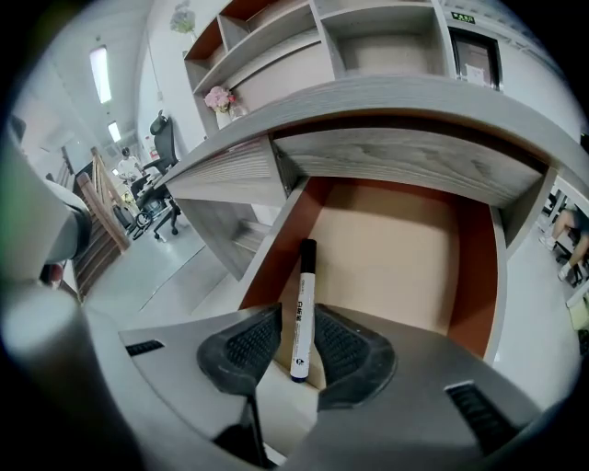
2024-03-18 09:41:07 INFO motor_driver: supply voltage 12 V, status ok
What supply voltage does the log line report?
It reports 12 V.
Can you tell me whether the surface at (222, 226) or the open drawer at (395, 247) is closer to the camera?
The open drawer at (395, 247).
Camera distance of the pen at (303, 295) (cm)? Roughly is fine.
13 cm.
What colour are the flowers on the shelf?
The flowers are pink.
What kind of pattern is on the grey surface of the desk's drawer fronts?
Woodgrain
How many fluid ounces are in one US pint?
There are 16 US fluid ounces in one US pint.
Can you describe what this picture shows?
A gripper's dark fingertips are around a marker above an open, otherwise empty desk drawer, with shelves above and an office-like room in the background.
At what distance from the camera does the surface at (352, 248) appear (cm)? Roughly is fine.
14 cm.
